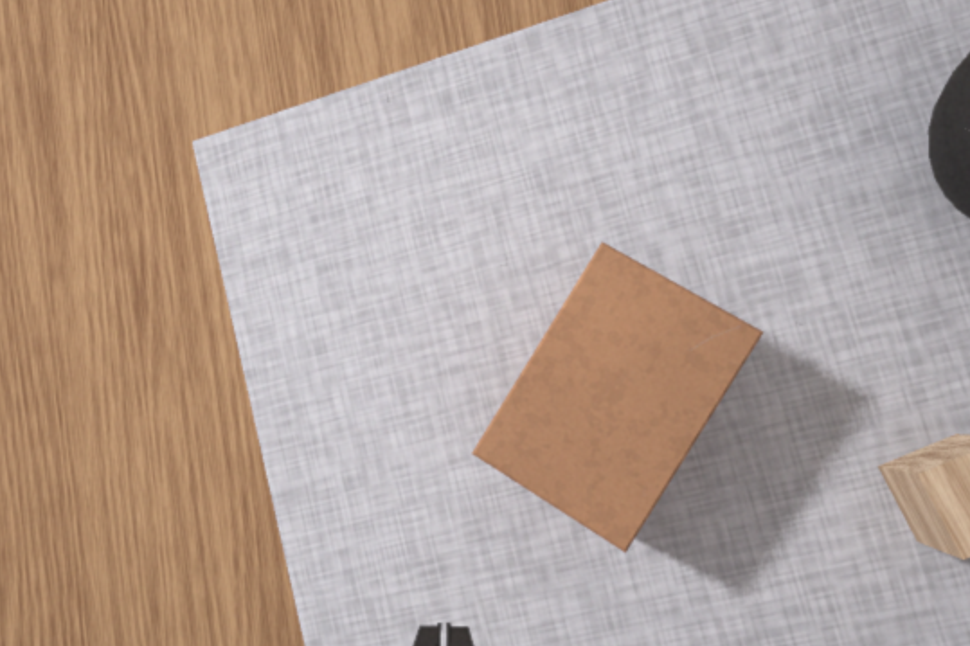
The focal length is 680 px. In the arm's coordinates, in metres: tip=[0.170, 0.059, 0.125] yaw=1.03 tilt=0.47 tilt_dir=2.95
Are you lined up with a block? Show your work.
Block: pixel (963, 493)
Going straight down, the gripper lands at: (491, 550)
Error right in the picture ≈ 0.118 m
Error up in the picture ≈ 0.024 m
Picture right, in the arm's axes = (cos(yaw), sin(yaw)) = (cos(1.03), sin(1.03)) = (0.515, 0.857)
Picture up, in the arm's axes = (-sin(yaw), cos(yaw)) = (-0.857, 0.515)
Move = error right × picture right + error up × picture up = 0.118 × (0.515, 0.857) + 0.024 × (-0.857, 0.515) = (0.040, 0.113) m
Target = tip + move = (0.170, 0.059) + (0.040, 0.113) = (0.210, 0.172) m
Distance to move = √(0.040² + 0.113²) = 0.120 m
Lined up (within 0.02 m)? 0.120 ≥ 0.02, so no
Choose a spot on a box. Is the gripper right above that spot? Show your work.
Box: pixel (616, 394)
Going straight down, the gripper lands at: (491, 550)
Error right in the picture ≈ 0.035 m
Error up in the picture ≈ 0.047 m
Picture right, in the arm's axes = (cos(yaw), sin(yaw)) = (cos(1.03), sin(1.03)) = (0.515, 0.857)
Picture up, in the arm's axes = (-sin(yaw), cos(yaw)) = (-0.857, 0.515)
Move = error right × picture right + error up × picture up = 0.035 × (0.515, 0.857) + 0.047 × (-0.857, 0.515) = (-0.022, 0.054) m
Target = tip + move = (0.170, 0.059) + (-0.022, 0.054) = (0.148, 0.113) m
Distance to move = √((-0.022)² + 0.054²) = 0.058 m
Lined up (within 0.02 m)? 0.058 ≥ 0.02, so no
